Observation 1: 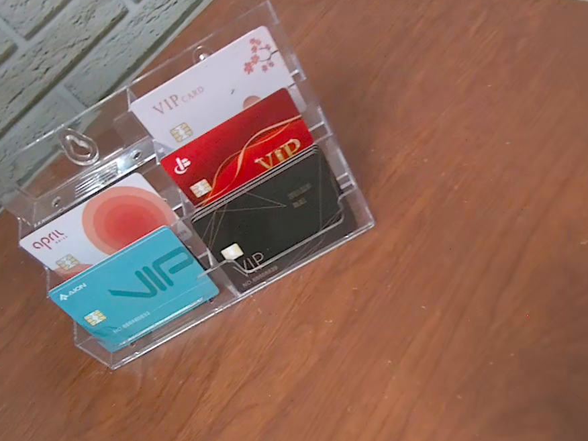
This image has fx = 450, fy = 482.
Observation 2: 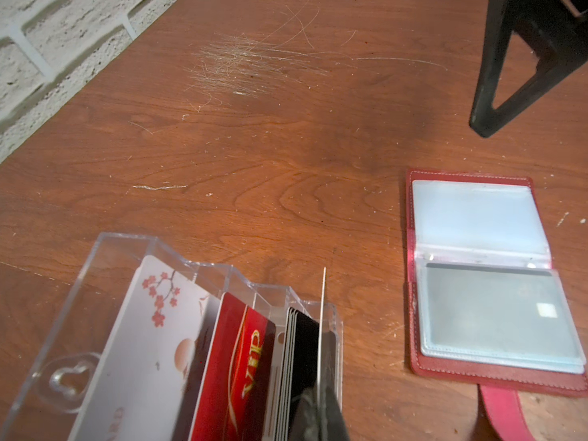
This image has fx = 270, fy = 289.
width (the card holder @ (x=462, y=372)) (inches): 4.1
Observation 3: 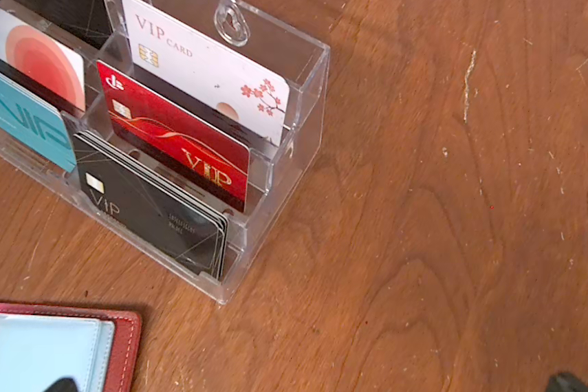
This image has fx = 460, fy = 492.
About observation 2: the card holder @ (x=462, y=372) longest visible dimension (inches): 6.2
